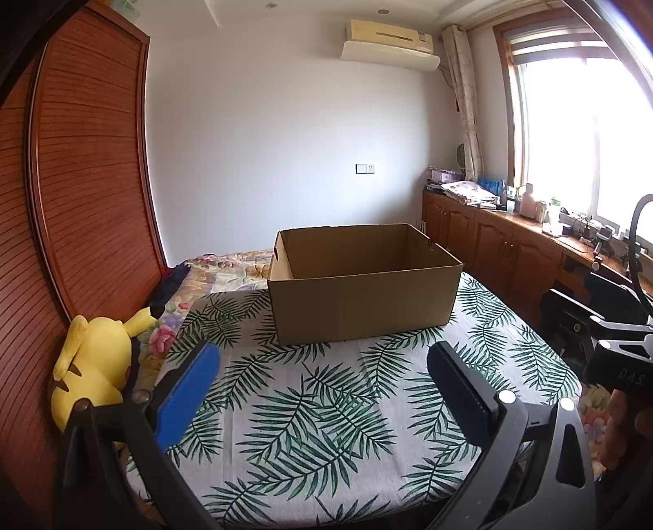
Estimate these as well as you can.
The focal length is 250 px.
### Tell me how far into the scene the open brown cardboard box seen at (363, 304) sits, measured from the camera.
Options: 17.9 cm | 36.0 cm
36.0 cm

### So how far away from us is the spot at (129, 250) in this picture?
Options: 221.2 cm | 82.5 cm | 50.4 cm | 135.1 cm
82.5 cm

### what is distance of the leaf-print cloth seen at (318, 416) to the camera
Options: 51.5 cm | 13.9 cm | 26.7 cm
26.7 cm

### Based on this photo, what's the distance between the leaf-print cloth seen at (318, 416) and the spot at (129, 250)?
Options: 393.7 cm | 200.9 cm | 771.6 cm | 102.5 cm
102.5 cm

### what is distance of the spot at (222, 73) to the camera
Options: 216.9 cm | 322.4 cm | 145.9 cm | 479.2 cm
145.9 cm

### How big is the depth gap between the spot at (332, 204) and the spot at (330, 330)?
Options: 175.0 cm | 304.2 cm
175.0 cm

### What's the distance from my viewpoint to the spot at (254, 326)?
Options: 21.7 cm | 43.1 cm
43.1 cm

